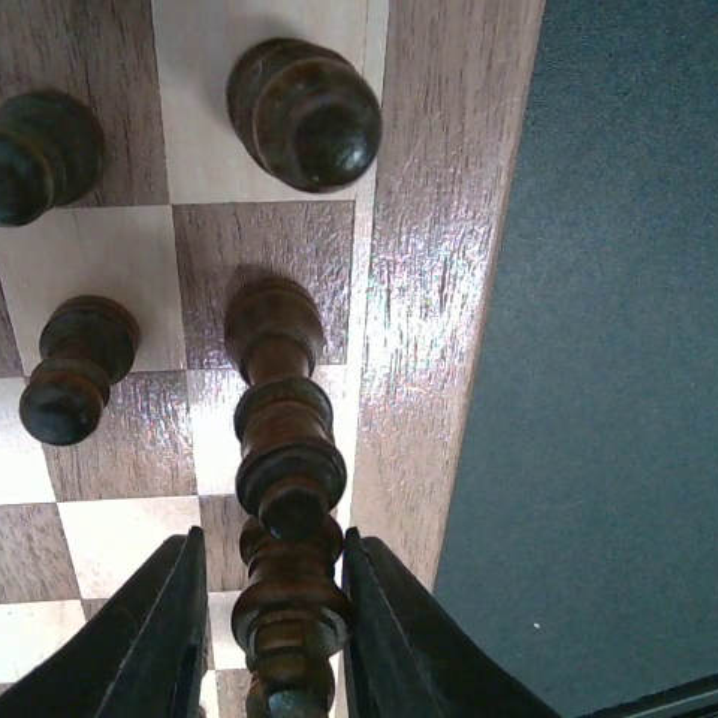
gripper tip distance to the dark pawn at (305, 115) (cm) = 7.1
